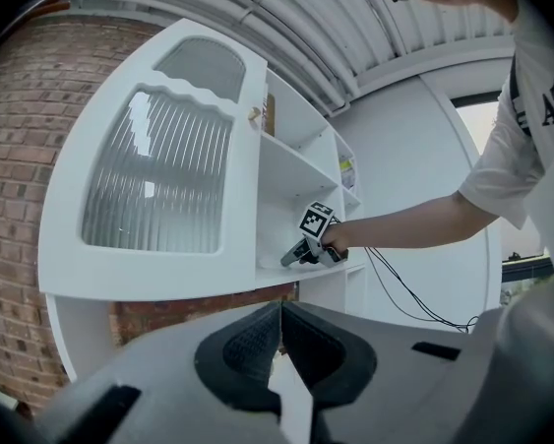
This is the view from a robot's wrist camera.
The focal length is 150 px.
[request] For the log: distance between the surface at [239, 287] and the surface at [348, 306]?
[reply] 74.8 centimetres.
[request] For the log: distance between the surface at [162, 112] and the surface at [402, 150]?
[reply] 132.5 centimetres.
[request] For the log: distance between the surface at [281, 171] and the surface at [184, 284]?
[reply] 40.5 centimetres.
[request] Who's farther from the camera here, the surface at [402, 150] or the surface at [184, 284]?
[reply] The surface at [402, 150].
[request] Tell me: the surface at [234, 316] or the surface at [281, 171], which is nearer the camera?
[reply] The surface at [234, 316].
